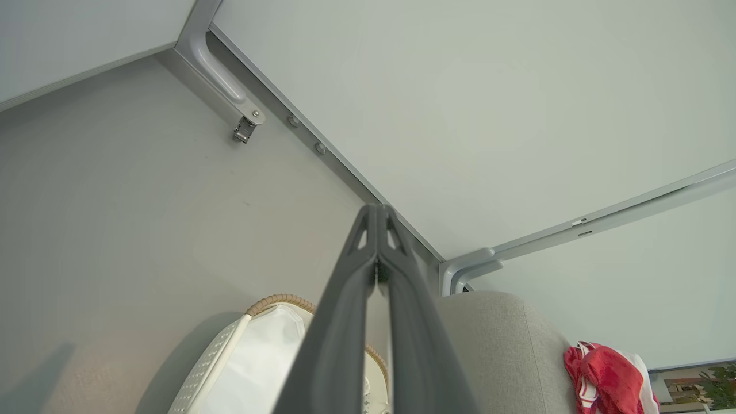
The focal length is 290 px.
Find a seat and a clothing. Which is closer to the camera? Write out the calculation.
Seat: pixel (500, 345), depth: about 52.2 cm
Clothing: pixel (604, 379), depth: about 46.4 cm
Compare the depths: 46.4 < 52.2
Closer: clothing
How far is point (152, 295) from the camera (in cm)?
36.2
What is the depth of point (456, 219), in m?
0.814
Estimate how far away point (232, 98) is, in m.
0.549
